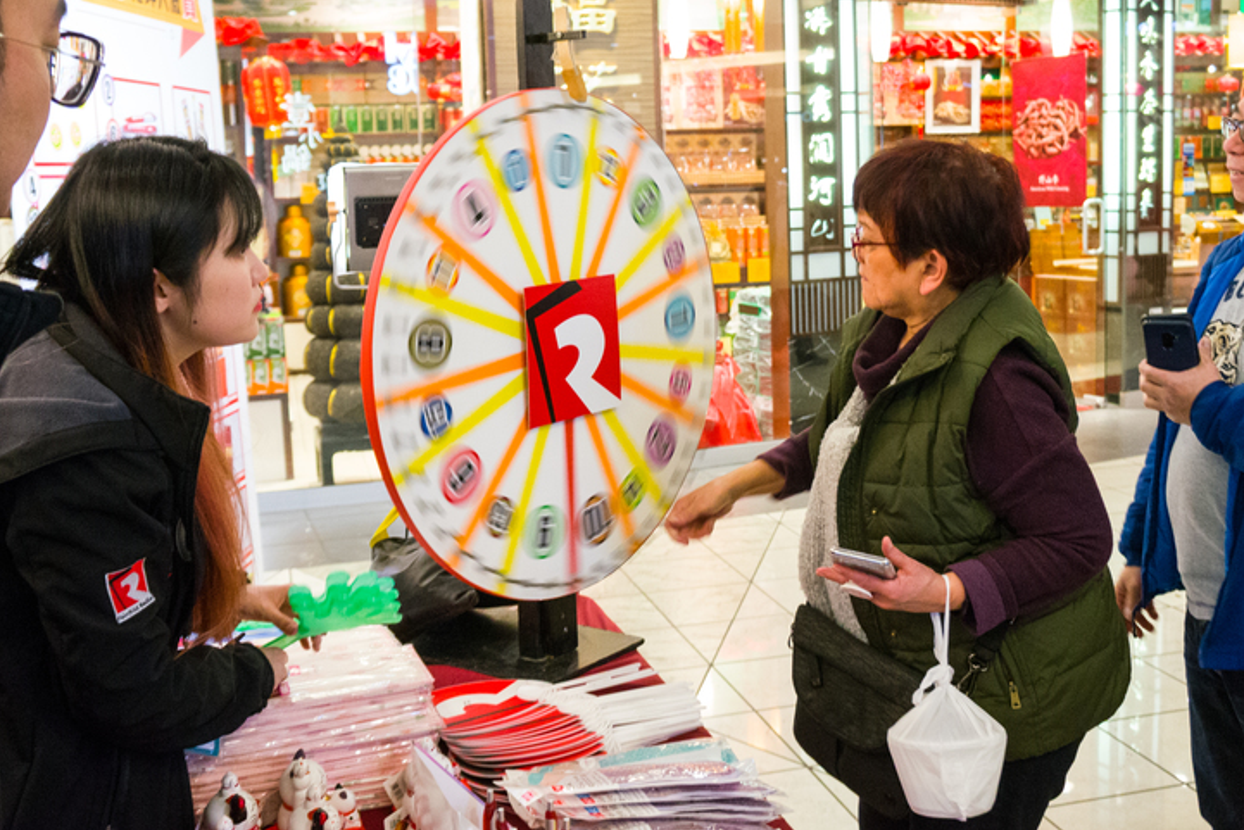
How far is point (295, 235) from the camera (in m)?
6.461
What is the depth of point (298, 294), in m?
6.570
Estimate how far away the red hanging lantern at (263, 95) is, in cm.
629.7
